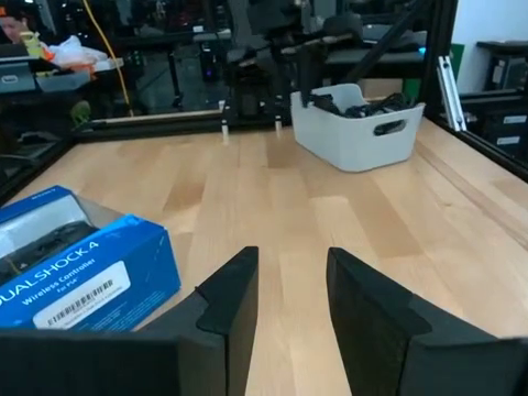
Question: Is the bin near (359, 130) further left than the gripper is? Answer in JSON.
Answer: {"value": false}

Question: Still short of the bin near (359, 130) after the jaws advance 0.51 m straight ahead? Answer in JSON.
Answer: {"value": false}

